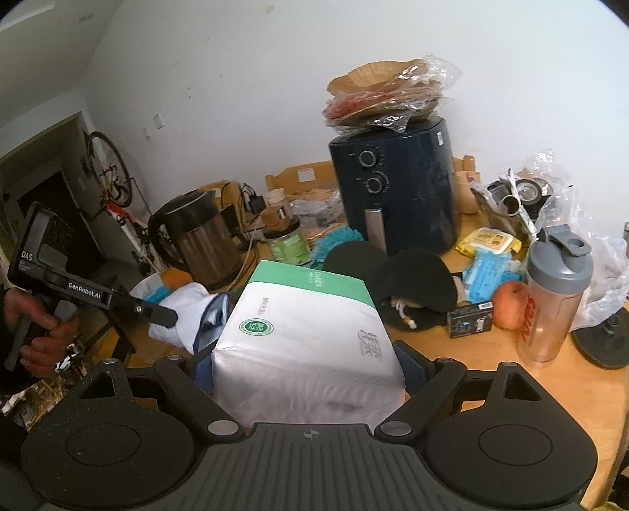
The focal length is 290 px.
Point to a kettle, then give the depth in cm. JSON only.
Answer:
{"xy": [199, 238], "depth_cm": 69.8}

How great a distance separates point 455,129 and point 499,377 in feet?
2.623

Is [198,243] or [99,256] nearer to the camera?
[198,243]

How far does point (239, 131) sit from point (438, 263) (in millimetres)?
1024

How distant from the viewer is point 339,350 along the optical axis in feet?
0.388

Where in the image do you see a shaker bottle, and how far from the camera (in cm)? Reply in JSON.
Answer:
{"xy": [554, 299], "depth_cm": 24.0}

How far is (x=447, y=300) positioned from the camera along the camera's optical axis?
39.9cm

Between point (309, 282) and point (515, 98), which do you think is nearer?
point (309, 282)

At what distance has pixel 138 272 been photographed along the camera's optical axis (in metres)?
2.772

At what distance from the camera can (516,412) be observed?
6.1 cm

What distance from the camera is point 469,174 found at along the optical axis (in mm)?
659

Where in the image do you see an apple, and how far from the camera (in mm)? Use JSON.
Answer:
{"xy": [509, 301], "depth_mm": 358}

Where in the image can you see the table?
(580, 392)

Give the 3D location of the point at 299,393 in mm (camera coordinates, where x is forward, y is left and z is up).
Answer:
(110, 4, -47)

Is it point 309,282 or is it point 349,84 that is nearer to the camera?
point 309,282

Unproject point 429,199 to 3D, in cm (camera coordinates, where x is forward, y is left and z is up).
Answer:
(50.9, -22.2, 13.7)

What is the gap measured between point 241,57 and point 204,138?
0.472 m

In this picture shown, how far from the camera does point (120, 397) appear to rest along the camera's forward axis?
66 millimetres

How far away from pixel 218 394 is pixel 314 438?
61 millimetres

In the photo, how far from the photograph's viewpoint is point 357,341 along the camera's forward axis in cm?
12.6

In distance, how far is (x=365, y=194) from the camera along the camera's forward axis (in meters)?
0.549
